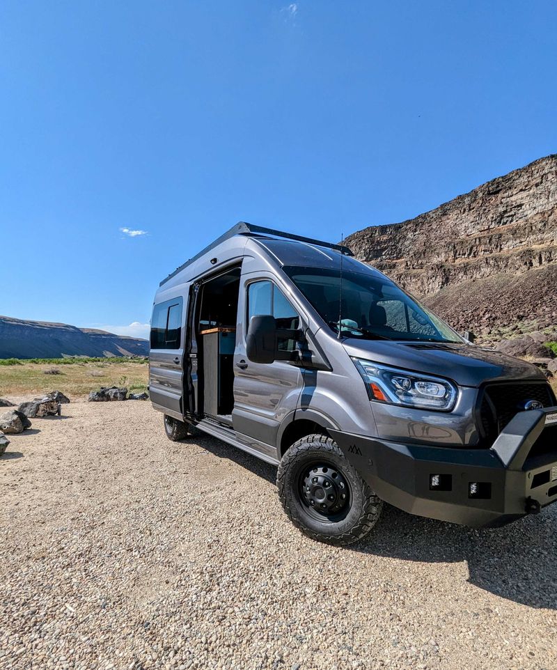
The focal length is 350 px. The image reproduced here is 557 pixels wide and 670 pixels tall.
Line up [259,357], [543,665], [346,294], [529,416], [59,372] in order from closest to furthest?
[543,665] → [529,416] → [259,357] → [346,294] → [59,372]

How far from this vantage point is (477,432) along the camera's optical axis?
7.39 ft

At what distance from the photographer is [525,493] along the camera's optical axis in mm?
2191

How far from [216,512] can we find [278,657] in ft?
5.59

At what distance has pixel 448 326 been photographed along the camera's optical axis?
12.9ft

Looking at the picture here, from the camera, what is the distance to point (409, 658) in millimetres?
1833

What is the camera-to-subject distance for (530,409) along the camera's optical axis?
246 cm

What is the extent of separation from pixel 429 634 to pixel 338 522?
91cm

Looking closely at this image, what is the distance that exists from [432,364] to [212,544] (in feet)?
7.42

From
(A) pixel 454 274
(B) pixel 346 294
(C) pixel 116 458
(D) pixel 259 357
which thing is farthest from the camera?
(A) pixel 454 274

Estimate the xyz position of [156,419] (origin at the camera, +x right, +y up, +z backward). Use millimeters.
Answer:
(-2910, -2014, -8320)

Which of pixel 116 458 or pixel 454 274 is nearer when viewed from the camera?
pixel 116 458

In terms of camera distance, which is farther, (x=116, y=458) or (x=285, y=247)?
(x=116, y=458)

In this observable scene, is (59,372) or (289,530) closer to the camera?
(289,530)

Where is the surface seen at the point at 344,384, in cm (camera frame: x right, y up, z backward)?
(51, -38, -268)

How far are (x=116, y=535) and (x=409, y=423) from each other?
2.64 meters

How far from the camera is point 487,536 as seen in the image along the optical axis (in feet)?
9.80

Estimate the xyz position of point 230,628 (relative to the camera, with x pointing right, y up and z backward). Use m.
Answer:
(-0.28, -1.69, -2.02)

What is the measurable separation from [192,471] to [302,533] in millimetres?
2089

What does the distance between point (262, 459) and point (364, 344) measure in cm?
167

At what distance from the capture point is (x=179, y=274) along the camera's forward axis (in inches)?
249

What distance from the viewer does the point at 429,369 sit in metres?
2.39
